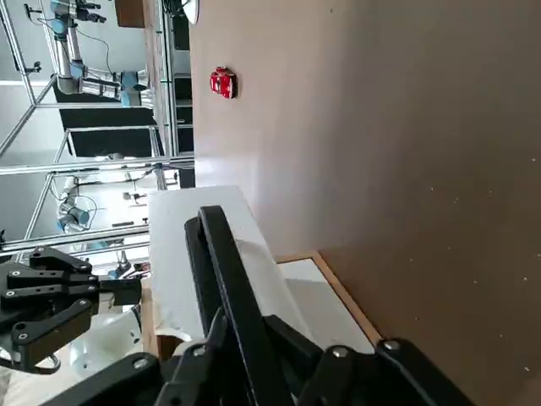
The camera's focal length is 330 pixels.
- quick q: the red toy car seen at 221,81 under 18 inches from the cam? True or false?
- false
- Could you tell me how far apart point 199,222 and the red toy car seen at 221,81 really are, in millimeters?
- about 546 millimeters
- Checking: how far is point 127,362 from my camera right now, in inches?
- about 4.0 inches
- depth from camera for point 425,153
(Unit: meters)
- about 0.234 meters
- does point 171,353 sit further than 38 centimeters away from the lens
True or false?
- false
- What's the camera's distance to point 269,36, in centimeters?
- about 47.4 centimeters
